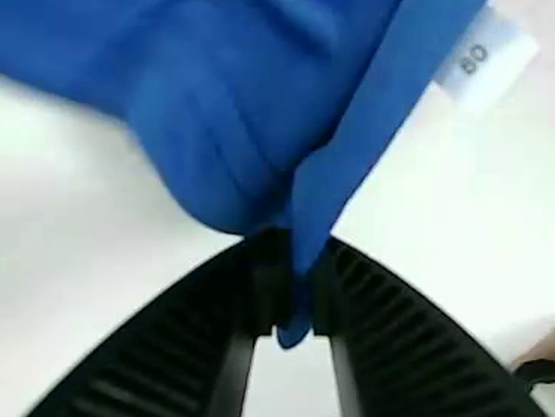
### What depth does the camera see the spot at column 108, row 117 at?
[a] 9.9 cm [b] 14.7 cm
[b] 14.7 cm

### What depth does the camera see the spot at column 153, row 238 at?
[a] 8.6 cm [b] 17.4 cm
[b] 17.4 cm

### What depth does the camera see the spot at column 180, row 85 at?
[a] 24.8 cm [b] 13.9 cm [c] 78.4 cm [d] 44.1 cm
[b] 13.9 cm

